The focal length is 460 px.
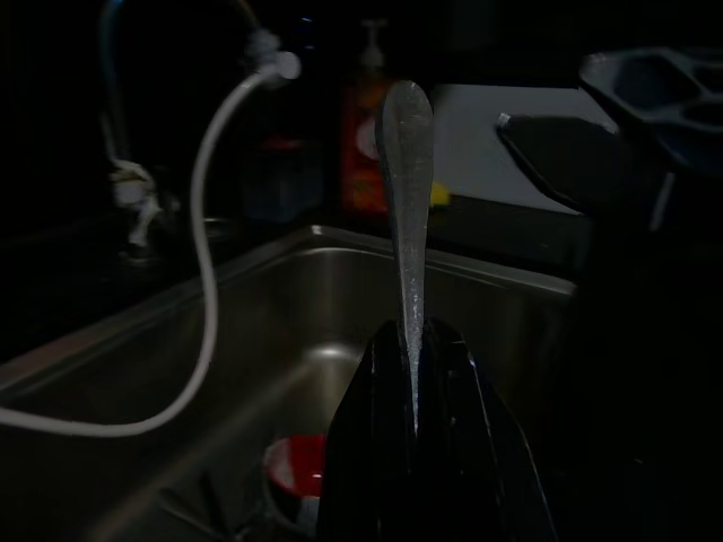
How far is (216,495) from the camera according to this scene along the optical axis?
1.602 feet

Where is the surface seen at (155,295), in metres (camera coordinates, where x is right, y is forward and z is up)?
(-0.219, 0.474, -0.026)

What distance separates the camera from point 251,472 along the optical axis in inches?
20.40

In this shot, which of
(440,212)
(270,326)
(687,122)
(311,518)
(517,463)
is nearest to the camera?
(517,463)

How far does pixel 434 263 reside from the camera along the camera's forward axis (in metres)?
0.614

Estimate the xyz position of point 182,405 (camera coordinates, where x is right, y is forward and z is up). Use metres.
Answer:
(-0.182, 0.451, -0.136)

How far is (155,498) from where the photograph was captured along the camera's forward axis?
0.465m

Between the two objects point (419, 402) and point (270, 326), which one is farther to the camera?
point (270, 326)

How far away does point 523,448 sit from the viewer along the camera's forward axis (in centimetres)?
6.9

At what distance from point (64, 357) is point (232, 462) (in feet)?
0.740

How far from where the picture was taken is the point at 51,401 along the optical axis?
379mm

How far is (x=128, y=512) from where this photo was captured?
443mm

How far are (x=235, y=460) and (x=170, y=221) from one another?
0.284 metres

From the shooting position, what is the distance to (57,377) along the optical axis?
38.3cm

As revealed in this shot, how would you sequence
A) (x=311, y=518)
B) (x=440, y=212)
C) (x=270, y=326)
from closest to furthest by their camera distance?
(x=311, y=518) < (x=270, y=326) < (x=440, y=212)

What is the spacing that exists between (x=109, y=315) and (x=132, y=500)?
0.617ft

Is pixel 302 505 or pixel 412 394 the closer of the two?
pixel 412 394

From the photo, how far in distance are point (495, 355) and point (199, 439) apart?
37.3 cm

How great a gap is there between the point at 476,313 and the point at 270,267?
27.4 cm

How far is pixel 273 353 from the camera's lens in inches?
24.39

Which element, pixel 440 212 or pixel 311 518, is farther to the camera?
pixel 440 212

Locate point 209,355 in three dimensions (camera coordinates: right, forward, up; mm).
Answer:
(-167, 489, -92)
